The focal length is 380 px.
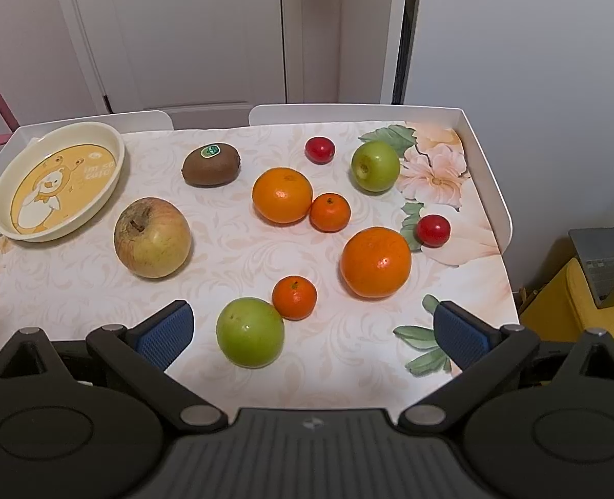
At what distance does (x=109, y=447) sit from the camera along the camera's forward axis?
47 mm

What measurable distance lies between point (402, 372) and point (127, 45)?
1338 mm

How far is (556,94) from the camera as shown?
0.432 metres

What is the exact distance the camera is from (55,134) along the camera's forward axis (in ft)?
1.343

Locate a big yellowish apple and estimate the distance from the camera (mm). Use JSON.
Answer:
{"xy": [151, 237], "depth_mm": 291}

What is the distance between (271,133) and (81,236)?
0.244 meters

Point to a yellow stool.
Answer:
(585, 321)

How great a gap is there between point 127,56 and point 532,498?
146.2cm

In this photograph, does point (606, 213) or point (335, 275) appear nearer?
point (335, 275)

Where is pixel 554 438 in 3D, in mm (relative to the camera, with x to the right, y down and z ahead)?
(39, 31, 46)

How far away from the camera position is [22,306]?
0.990ft

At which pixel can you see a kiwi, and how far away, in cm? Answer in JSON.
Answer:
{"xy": [210, 164], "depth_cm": 36.6}

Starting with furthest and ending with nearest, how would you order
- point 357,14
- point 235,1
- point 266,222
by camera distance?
1. point 235,1
2. point 357,14
3. point 266,222

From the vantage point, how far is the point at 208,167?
36.6 centimetres

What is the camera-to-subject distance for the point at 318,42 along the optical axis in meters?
1.102

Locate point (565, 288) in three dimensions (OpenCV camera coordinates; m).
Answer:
(0.536, 0.091, 0.660)

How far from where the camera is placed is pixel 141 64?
1.158 metres

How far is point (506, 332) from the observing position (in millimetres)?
88

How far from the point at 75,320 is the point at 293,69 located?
44.82 inches

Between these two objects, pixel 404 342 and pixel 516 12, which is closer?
pixel 404 342
